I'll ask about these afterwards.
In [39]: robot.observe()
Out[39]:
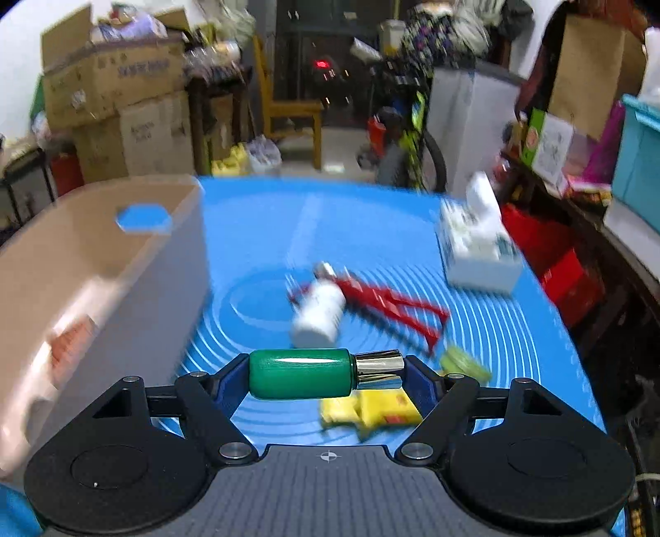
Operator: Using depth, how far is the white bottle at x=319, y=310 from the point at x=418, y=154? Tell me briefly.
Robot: It's about 33.9 inches.
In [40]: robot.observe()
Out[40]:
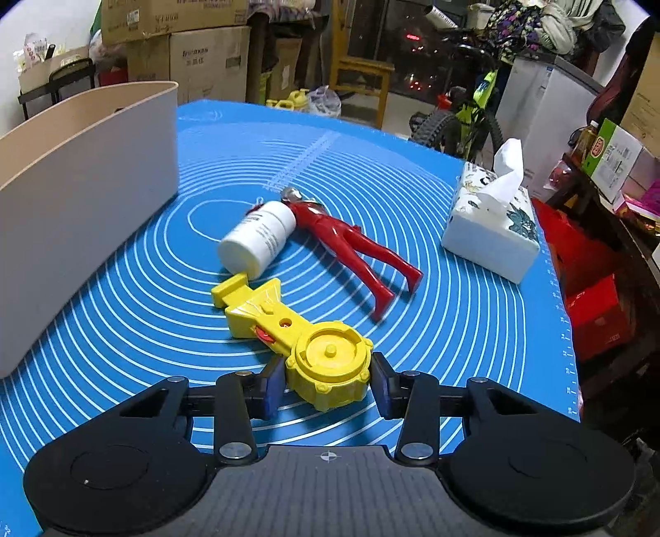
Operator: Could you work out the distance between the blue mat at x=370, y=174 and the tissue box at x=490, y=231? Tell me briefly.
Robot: Close to 7.0 inches.
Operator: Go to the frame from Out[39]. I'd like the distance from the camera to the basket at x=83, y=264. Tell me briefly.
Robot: That's 11.8 inches.
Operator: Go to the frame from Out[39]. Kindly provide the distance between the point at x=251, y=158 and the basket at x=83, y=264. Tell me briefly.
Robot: Somewhere around 60.2 inches.
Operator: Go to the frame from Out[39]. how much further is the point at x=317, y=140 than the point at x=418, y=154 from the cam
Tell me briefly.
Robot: About 35.1 inches further away.
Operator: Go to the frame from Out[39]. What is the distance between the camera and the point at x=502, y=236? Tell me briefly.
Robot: I'd estimate 13.5 inches.
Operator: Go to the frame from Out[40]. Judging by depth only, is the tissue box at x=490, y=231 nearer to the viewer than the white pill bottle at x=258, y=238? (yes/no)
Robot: No
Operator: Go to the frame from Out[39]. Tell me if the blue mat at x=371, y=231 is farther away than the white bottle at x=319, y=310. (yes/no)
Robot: Yes
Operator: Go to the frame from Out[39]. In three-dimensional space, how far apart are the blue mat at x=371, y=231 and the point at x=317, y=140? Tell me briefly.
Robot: About 64.2 inches apart.
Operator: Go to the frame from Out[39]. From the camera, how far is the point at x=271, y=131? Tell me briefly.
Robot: It's roughly 69.8 inches from the lens.
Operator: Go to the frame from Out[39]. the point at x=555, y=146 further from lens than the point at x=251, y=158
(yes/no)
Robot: No
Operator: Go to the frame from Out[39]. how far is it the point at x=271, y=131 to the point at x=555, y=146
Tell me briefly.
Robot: About 63.9 inches apart.
